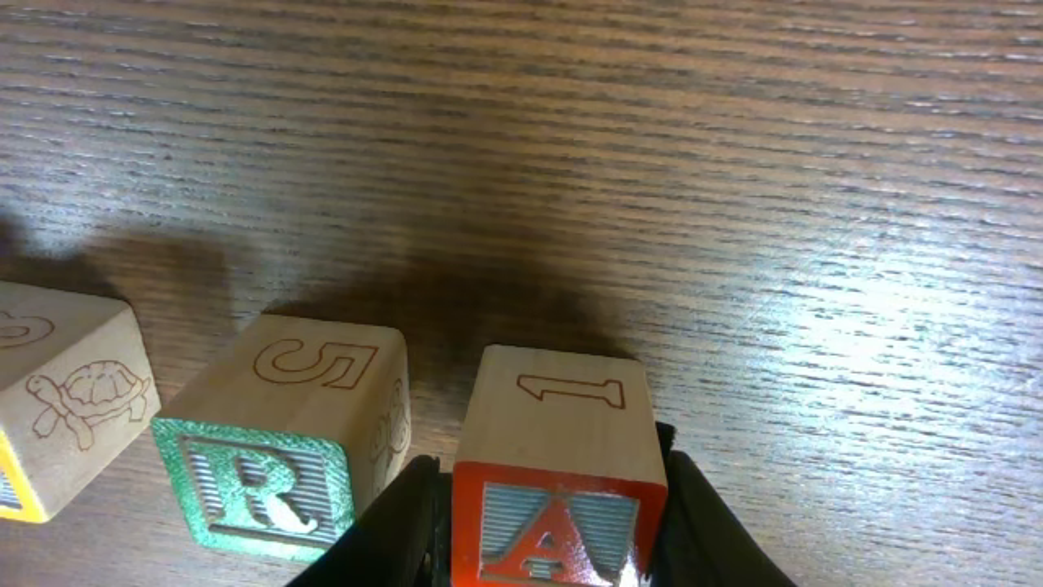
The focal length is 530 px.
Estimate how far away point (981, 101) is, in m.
0.073
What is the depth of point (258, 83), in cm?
8.3
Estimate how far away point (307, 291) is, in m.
0.100
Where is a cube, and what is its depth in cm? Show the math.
Pixel: (77, 388)
Opposite edges: (79, 295), (79, 491)
Apparent size = 491 - 295 = 196 px
Actual size ≈ 3.7 cm
Depth = focal length * actual size / apparent size = 530 * 3.7 / 196 = 10.0 cm
